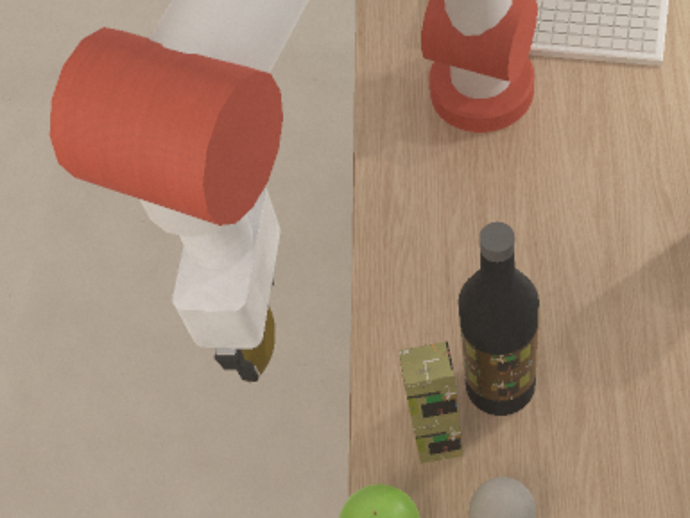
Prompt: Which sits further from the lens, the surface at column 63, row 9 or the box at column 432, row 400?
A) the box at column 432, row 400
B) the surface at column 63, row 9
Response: B) the surface at column 63, row 9

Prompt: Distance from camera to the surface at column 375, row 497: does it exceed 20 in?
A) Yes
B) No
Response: A) Yes

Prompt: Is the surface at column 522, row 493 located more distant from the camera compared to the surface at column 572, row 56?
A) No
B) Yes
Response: A) No

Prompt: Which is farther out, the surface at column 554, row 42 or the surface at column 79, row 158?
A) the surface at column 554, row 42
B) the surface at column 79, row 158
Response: A) the surface at column 554, row 42

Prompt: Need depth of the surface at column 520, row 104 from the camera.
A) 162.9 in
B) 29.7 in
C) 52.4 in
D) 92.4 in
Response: C) 52.4 in

